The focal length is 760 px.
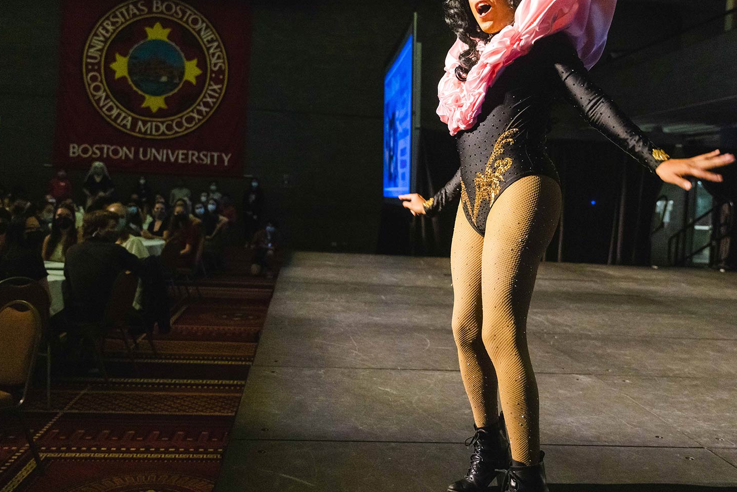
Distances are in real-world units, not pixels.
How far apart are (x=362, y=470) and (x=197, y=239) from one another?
6121 millimetres

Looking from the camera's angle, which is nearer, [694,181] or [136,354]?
[136,354]

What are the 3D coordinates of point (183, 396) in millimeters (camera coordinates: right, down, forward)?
(-968, 786, 4046)

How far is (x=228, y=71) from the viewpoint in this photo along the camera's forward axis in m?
12.6

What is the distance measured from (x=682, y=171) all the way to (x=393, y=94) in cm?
773

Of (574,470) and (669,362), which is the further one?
(669,362)

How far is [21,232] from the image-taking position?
158 inches

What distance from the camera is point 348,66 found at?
12.9m

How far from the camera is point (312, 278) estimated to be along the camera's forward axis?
6.19 meters

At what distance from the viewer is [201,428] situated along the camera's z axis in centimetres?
351

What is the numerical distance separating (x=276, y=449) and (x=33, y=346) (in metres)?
1.37

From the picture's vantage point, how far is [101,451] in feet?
10.4

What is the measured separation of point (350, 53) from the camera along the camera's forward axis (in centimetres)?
1286

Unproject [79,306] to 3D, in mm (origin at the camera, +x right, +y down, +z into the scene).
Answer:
(-1641, 339, 4368)

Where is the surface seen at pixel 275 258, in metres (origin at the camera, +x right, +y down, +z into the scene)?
(-1.37, 0.18, 11.32)

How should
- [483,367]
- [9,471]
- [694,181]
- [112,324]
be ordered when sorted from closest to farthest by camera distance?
[483,367] → [9,471] → [112,324] → [694,181]

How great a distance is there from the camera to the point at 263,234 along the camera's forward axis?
1014cm

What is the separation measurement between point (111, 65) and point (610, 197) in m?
8.06

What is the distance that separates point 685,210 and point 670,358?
26.9ft

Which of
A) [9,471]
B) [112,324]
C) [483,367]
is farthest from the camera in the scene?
[112,324]

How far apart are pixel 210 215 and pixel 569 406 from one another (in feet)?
26.5

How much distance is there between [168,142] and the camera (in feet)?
40.7

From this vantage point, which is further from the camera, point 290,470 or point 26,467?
point 26,467
